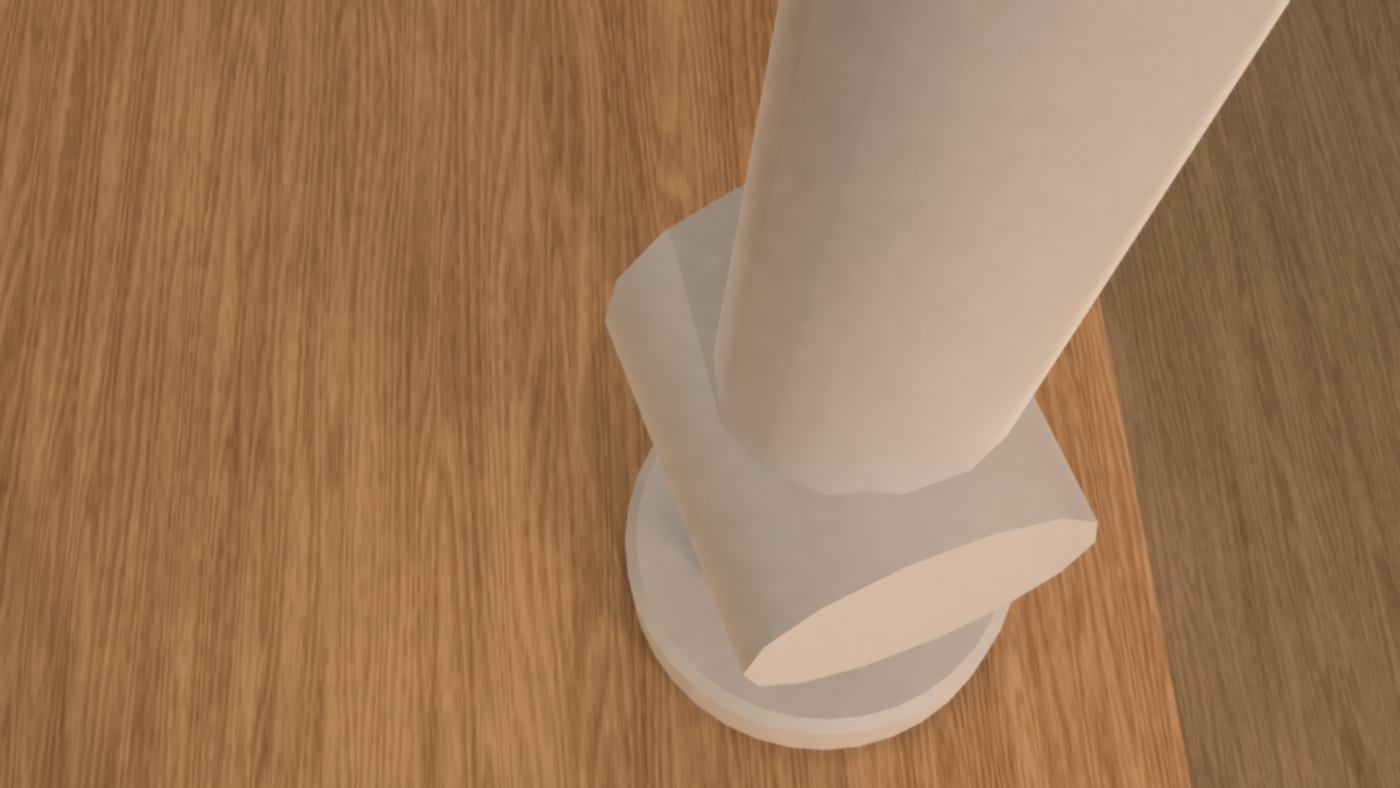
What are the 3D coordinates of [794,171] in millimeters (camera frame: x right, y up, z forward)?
(17, 39, 266)

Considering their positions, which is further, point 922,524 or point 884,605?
point 884,605

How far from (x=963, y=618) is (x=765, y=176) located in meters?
0.186

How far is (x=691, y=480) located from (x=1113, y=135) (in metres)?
0.185

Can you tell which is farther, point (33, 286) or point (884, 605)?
point (33, 286)

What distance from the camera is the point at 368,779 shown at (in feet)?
1.642

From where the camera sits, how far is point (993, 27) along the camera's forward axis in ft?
0.668

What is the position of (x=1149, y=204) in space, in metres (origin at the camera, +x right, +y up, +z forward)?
(0.078, 0.033, 0.262)

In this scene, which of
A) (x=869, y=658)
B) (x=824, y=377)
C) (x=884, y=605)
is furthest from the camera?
(x=869, y=658)

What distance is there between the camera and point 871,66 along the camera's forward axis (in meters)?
0.225

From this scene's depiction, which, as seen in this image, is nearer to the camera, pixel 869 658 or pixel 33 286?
pixel 869 658

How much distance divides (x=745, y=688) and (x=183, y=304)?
10.41 inches

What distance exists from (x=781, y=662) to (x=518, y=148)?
28.4cm

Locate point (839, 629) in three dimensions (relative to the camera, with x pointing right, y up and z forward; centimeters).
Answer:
(3.5, -5.9, 37.7)

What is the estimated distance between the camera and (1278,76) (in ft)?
5.683

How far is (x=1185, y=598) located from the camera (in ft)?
4.891

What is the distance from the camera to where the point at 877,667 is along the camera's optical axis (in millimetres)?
477

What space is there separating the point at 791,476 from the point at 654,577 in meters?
0.143

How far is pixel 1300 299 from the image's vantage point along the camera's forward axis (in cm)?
161.9

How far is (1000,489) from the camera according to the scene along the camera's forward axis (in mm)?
355

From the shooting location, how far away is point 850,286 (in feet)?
0.905

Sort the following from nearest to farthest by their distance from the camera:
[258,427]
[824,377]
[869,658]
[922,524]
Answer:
1. [824,377]
2. [922,524]
3. [869,658]
4. [258,427]
